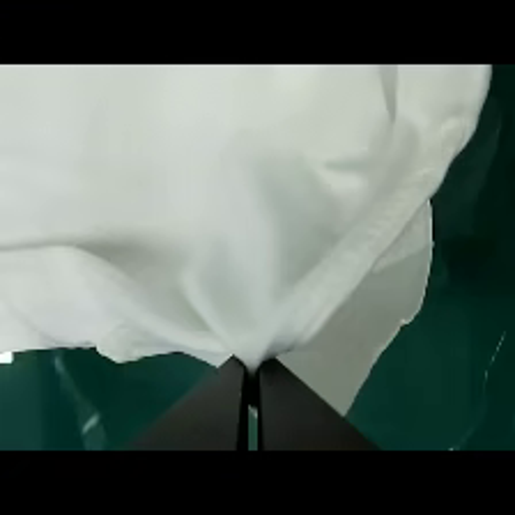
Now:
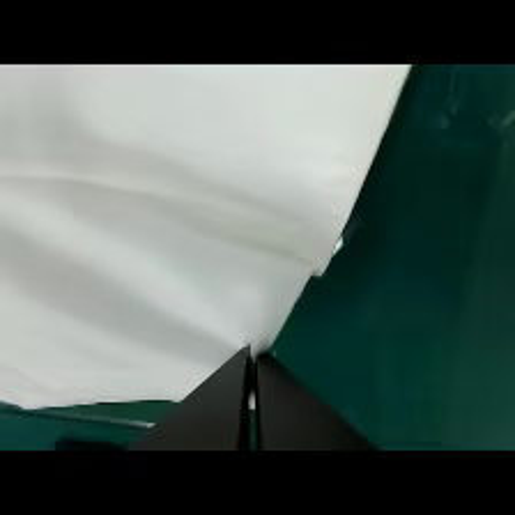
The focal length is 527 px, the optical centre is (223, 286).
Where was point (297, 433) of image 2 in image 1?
on the gripper
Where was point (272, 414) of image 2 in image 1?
on the gripper
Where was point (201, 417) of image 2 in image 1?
on the gripper
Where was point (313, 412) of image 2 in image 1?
on the gripper
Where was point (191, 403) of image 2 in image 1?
on the gripper
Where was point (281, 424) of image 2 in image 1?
on the gripper
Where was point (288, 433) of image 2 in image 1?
on the gripper
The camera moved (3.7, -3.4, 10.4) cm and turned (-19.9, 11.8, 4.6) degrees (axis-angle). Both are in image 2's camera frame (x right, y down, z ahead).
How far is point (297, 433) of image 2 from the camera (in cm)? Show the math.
Match in image 1: it moves with the camera, so can't triangulate
Estimated depth: about 11.3 cm
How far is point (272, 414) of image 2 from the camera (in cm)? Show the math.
Match in image 1: it moves with the camera, so can't triangulate
Estimated depth: about 12.4 cm
